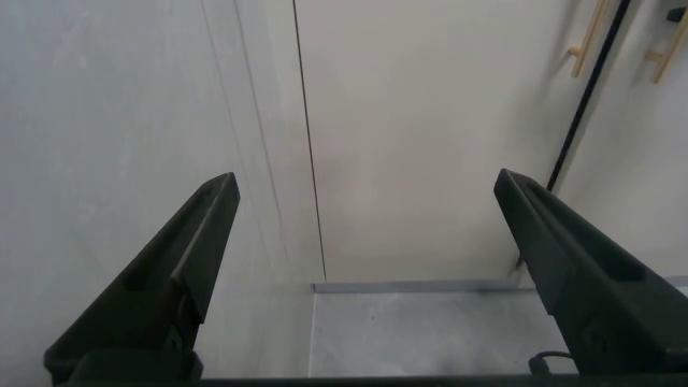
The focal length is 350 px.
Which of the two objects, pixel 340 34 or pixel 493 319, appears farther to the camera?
pixel 493 319

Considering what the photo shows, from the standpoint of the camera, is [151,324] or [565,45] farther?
[565,45]

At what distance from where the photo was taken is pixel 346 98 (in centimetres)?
50.0

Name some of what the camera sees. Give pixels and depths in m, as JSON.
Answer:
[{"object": "shut cabinet door", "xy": [431, 140], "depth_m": 0.544}]

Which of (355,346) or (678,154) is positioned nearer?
(678,154)

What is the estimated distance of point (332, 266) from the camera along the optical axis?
74.5 cm

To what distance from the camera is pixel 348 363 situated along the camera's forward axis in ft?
2.41

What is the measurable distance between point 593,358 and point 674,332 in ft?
0.06

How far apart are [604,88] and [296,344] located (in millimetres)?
623

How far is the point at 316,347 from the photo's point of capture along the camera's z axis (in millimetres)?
759

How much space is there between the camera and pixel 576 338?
8.5cm

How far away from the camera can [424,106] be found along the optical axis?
505 mm

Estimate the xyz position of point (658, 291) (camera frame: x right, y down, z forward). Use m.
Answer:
(0.068, 0.020, 0.074)

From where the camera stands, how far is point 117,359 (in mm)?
60

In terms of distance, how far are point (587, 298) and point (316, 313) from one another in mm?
786

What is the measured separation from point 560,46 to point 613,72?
0.09 metres

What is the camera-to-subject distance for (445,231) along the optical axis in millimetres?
682

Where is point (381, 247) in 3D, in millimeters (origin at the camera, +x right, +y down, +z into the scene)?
(78, 102, 709)
